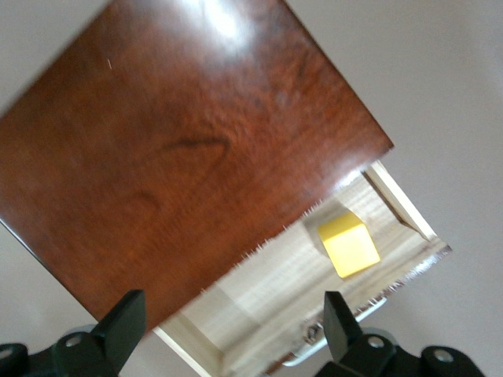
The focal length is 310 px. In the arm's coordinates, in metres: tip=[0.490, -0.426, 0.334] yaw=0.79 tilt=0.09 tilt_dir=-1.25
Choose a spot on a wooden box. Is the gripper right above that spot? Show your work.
Wooden box: pixel (172, 149)
Spot straight below the gripper: (248, 234)
Gap right in the image ≈ -0.069 m
Gap up in the image ≈ 0.082 m
Image right, in the arm's axes = (cos(yaw), sin(yaw)) = (cos(0.79), sin(0.79)) = (0.704, 0.710)
Image up, in the arm's axes = (-sin(yaw), cos(yaw)) = (-0.710, 0.704)
Move = gap right * image right + gap up * image up = -0.069 * (0.704, 0.710) + 0.082 * (-0.710, 0.704) = (-0.107, 0.009) m
Target = tip + move = (0.490, -0.426) + (-0.107, 0.009) = (0.383, -0.417) m
Length of the move = sqrt((-0.107)^2 + 0.009^2) = 0.107 m
Lined up (within 0.02 m)? 0.107 >= 0.02, so no
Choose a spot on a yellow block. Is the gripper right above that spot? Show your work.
Yellow block: pixel (347, 244)
Spot straight below the gripper: (248, 234)
Gap right in the image ≈ 0.106 m
Gap up in the image ≈ -0.026 m
Image right, in the arm's axes = (cos(yaw), sin(yaw)) = (cos(0.79), sin(0.79)) = (0.704, 0.710)
Image up, in the arm's axes = (-sin(yaw), cos(yaw)) = (-0.710, 0.704)
Move = gap right * image right + gap up * image up = 0.106 * (0.704, 0.710) + (-0.026) * (-0.710, 0.704) = (0.093, 0.057) m
Target = tip + move = (0.490, -0.426) + (0.093, 0.057) = (0.583, -0.369) m
Length of the move = sqrt(0.093^2 + 0.057^2) = 0.109 m
Lined up (within 0.02 m)? 0.109 >= 0.02, so no
